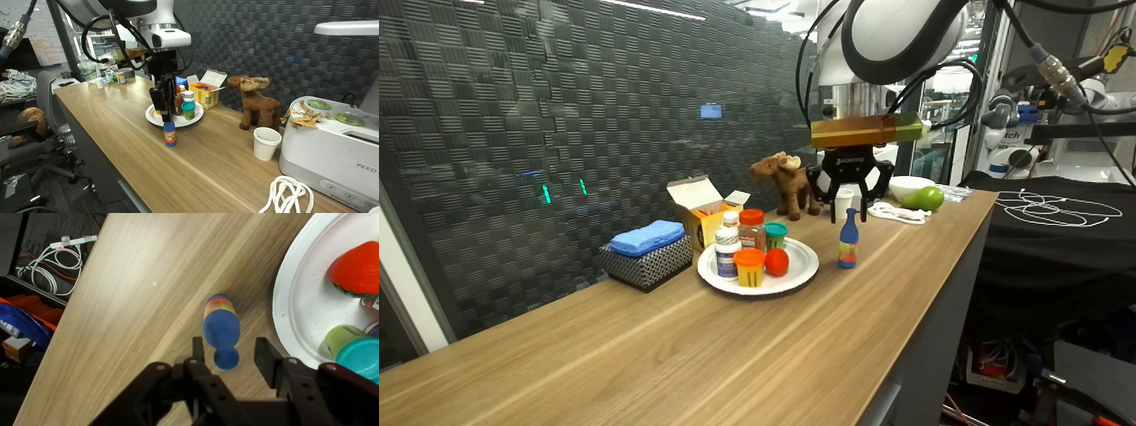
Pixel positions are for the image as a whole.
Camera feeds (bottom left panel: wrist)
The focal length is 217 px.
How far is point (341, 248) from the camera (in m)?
0.213
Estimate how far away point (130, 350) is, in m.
0.279
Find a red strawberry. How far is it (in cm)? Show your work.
Pixel: (356, 269)
Edges: (352, 248), (352, 296)
Size in the image = 296 − 248 = 48 px
Actual size ≈ 4.3 cm
Depth = focal length × actual size ÷ size in the image = 217 × 4.3 ÷ 48 = 19.4 cm
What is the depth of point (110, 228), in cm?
22.3
